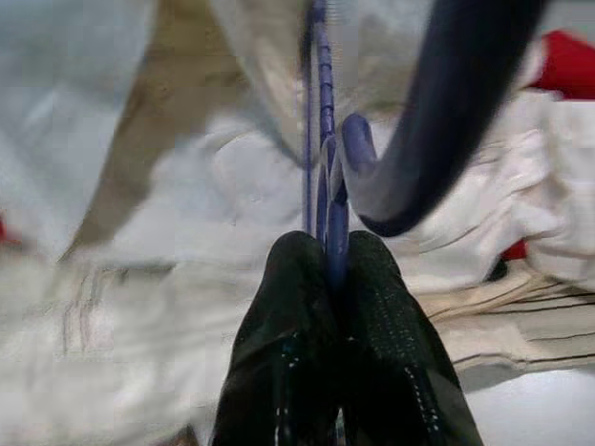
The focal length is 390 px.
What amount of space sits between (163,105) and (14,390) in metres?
0.143

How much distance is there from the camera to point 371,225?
6.0 cm

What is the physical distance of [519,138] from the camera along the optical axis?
0.693 feet

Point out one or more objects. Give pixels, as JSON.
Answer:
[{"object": "purple hanger", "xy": [321, 111]}]

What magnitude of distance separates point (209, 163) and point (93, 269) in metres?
0.080

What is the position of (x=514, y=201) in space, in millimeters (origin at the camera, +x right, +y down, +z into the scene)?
(109, -10, 196)

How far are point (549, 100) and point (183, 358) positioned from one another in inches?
9.30

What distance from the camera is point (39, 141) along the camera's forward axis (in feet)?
0.652

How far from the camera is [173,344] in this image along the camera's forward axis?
18.3 cm

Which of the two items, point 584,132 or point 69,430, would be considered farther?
point 584,132

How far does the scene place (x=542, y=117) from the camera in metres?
0.212

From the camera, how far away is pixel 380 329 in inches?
2.44

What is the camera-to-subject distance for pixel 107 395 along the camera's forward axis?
165mm

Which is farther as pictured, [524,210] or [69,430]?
[524,210]

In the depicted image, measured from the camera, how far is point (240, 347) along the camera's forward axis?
0.211ft

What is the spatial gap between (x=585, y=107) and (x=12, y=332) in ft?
0.994

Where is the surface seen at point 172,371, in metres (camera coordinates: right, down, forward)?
(-0.057, 0.068, 0.177)
